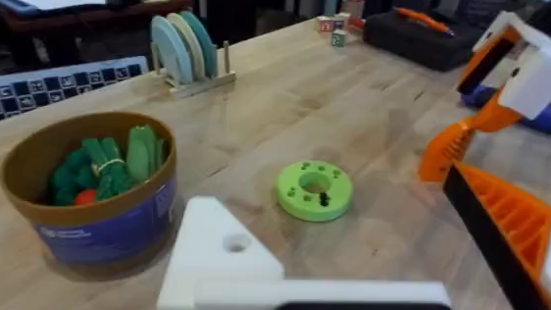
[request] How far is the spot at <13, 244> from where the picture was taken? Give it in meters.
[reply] 0.349
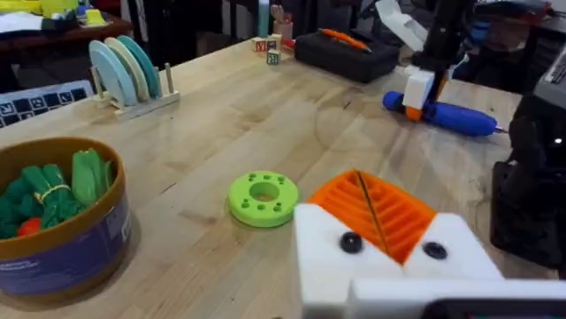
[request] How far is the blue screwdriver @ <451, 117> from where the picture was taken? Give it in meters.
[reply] 0.595
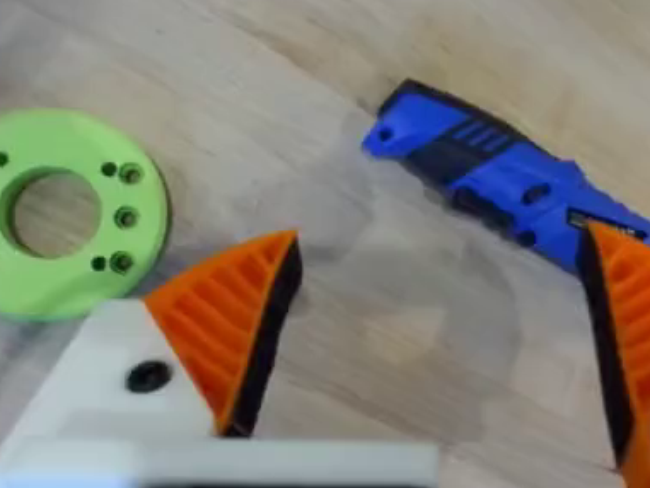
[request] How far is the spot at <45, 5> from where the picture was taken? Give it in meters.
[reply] 0.298
